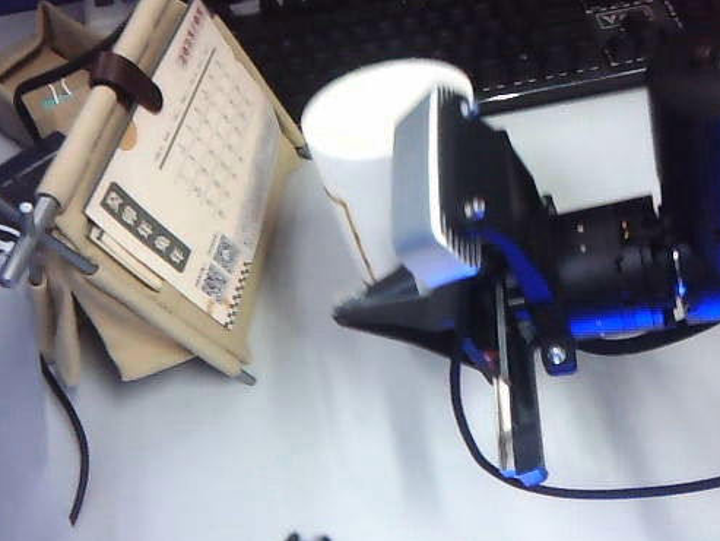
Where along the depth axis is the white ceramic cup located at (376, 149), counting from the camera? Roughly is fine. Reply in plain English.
The white ceramic cup located at (376, 149) appears at a camera distance of 30cm.
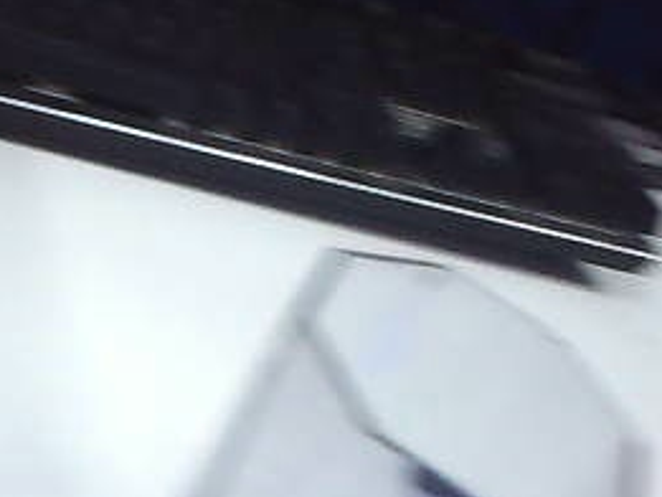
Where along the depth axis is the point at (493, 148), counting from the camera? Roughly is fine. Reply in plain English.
The point at (493, 148) appears at a camera distance of 54cm.
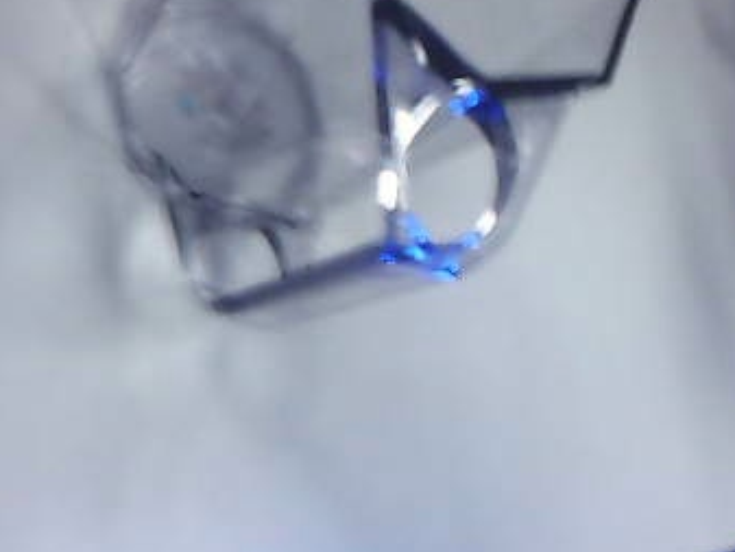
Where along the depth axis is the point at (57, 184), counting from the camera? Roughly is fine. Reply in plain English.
The point at (57, 184) appears at a camera distance of 23cm.
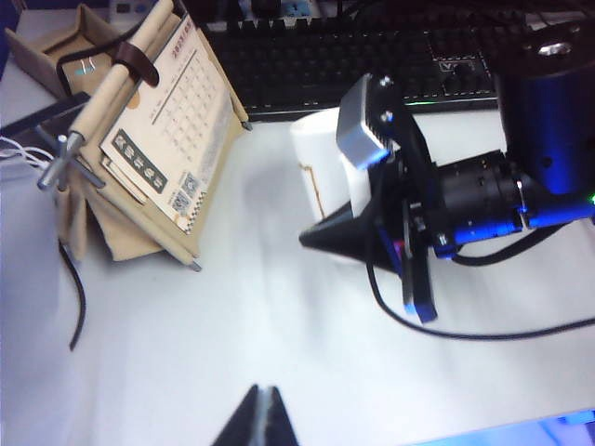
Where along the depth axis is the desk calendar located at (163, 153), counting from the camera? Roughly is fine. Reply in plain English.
The desk calendar located at (163, 153) appears at a camera distance of 36cm.
